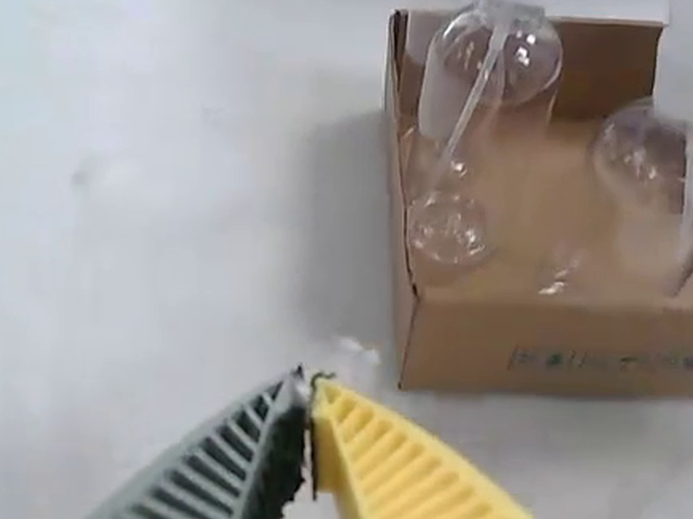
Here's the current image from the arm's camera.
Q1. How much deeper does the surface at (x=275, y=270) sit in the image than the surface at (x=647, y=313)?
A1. Something like 6.9 cm.

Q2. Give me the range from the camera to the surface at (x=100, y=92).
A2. 37.3 cm from the camera.

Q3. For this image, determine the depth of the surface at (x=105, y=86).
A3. It's about 37.7 cm away.

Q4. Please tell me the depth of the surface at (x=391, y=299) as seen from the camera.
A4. Somewhere near 29.7 cm.

